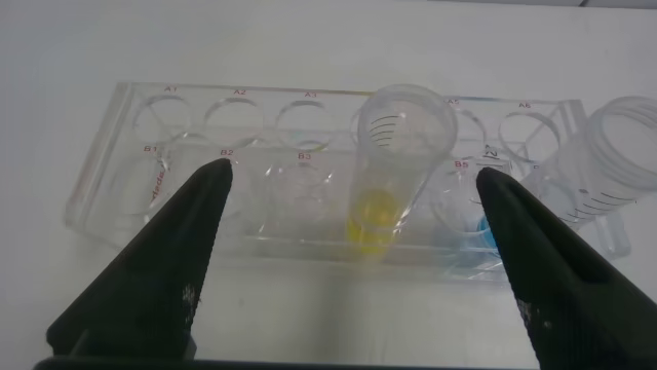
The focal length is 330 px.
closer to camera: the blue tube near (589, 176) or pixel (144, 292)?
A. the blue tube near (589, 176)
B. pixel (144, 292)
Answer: B
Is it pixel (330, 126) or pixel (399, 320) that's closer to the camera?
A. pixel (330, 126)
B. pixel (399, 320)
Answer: B
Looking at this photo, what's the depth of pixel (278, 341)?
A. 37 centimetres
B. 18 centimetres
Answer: B
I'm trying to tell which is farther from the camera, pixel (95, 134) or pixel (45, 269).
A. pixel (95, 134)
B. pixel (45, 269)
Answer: A
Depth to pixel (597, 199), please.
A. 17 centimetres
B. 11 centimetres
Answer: B
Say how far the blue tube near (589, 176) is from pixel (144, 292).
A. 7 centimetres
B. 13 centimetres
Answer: B
